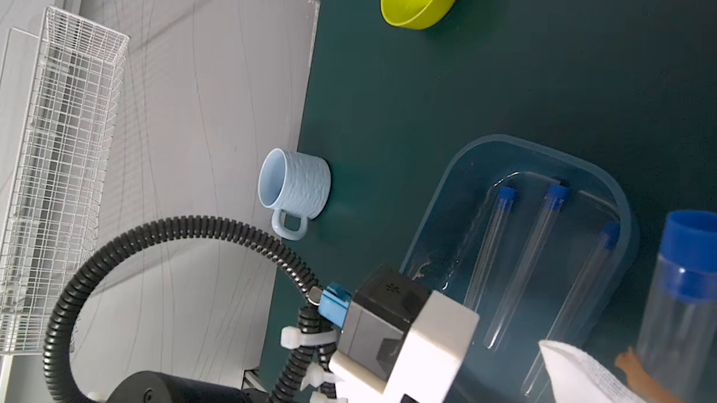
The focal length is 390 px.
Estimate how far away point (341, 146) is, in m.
0.643
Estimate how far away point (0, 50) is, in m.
0.526
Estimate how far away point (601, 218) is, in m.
0.328
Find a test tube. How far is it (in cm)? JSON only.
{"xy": [556, 193], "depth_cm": 35.3}
